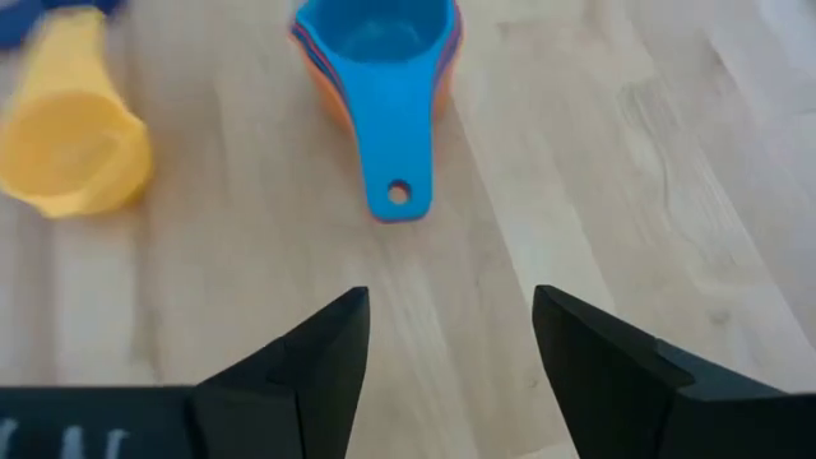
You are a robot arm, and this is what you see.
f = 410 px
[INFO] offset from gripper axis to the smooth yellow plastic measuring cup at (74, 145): 7.6 inches left; 0.8 inches up
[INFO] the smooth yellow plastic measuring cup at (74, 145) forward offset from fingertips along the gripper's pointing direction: 5.1 inches
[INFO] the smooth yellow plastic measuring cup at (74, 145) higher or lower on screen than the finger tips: higher
